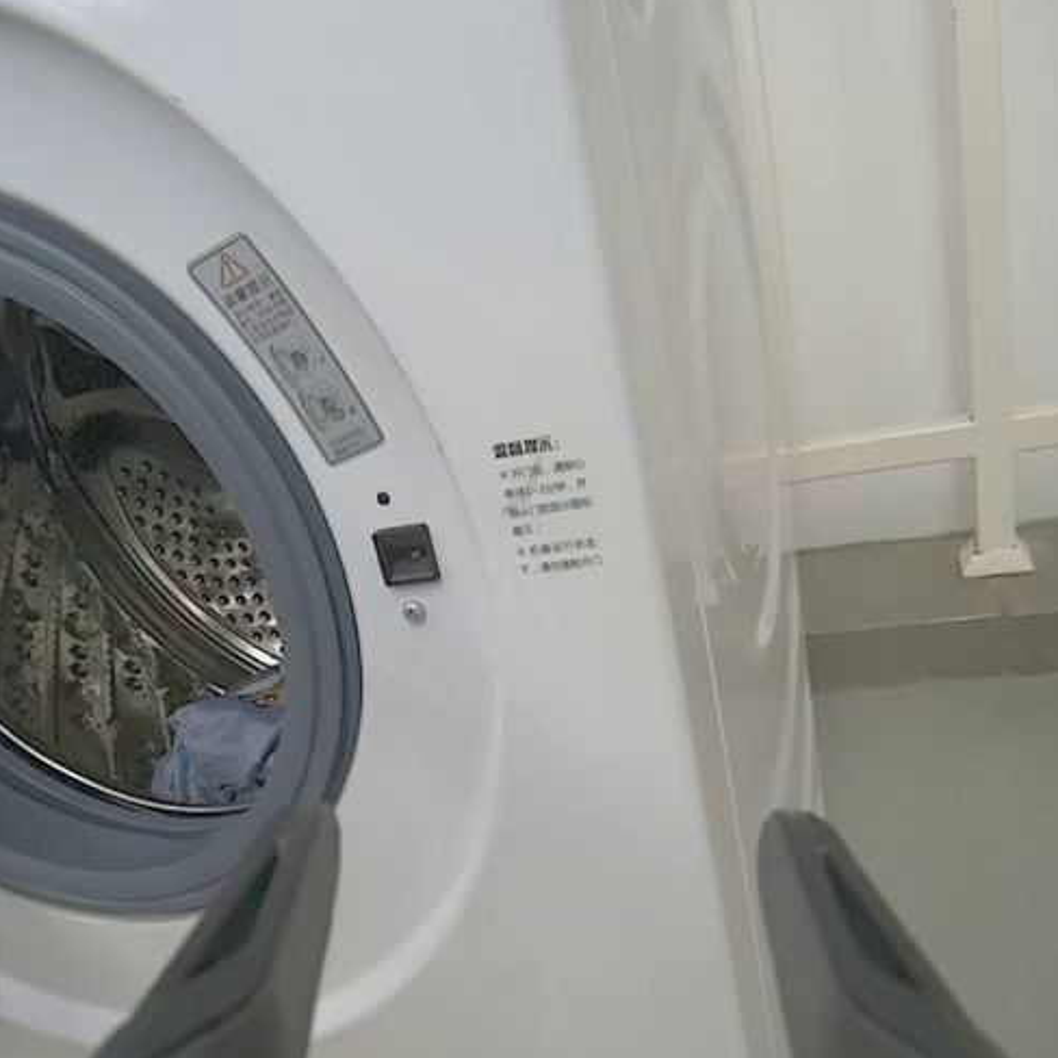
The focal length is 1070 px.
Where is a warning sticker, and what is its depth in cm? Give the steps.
Position in the image: (230, 272)
Edges: (216, 250), (363, 451)
Size in the image = √((363 - 216)² + (451 - 250)²) = 249 px
Actual size ≈ 8.2 cm
Distance from the camera = focal length · actual size / size in the image = 1070 · 8.2 / 249 = 35.2 cm
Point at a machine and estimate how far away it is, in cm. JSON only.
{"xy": [144, 246], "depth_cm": 36.0}
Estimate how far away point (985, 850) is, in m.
0.85
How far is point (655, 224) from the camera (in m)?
0.35
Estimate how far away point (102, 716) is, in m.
0.70
